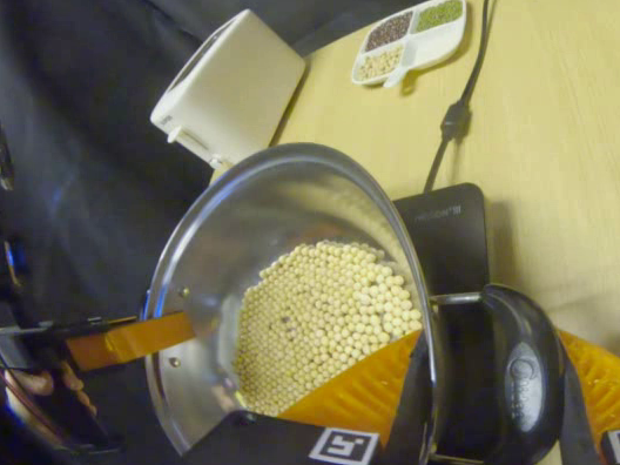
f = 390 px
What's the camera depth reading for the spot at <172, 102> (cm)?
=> 43.2
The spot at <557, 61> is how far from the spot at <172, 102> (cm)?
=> 44.3
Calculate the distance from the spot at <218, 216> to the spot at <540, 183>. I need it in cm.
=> 25.5
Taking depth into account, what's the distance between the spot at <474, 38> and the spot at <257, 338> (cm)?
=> 42.1
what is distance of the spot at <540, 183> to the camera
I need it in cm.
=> 24.1
